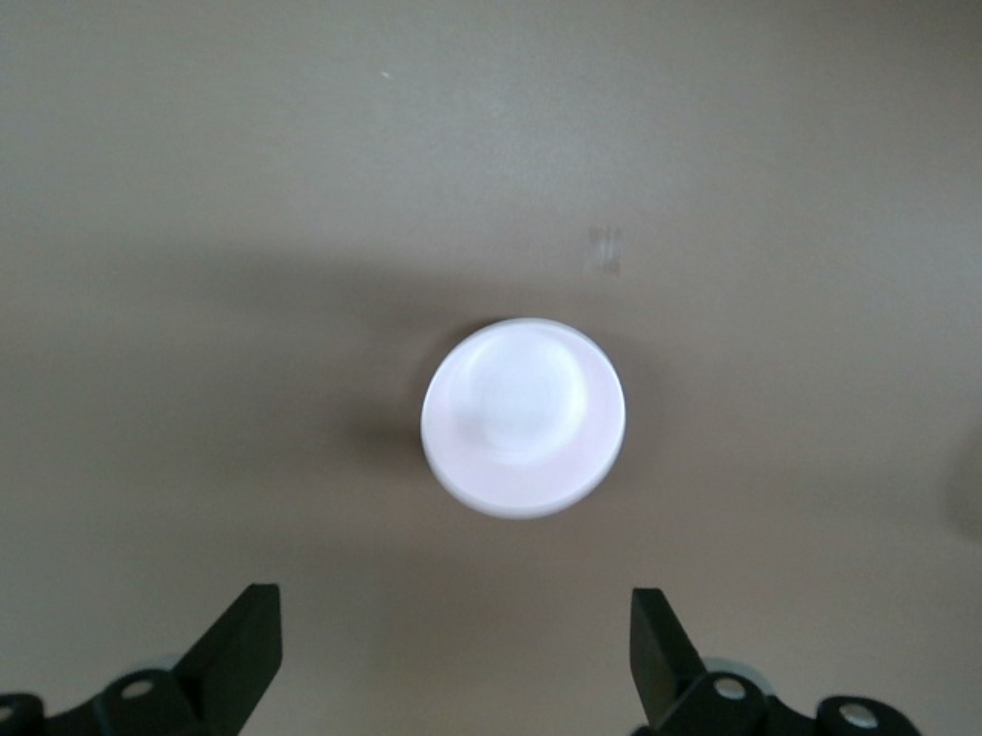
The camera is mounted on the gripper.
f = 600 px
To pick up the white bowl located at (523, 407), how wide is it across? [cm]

~12.9 cm.

